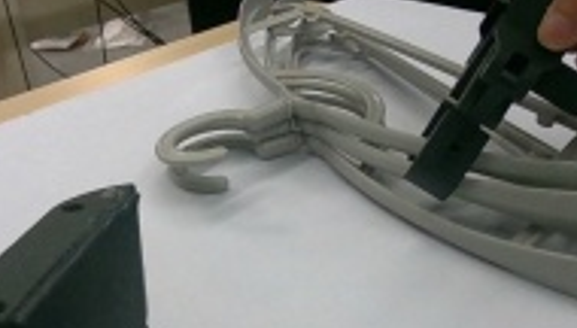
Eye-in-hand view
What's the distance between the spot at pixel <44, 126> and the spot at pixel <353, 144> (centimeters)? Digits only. 23.3
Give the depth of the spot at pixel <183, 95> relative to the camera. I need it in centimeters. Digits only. 50.6
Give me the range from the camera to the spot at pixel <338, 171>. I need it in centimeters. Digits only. 38.5
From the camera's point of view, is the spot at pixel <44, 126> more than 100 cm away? Nope
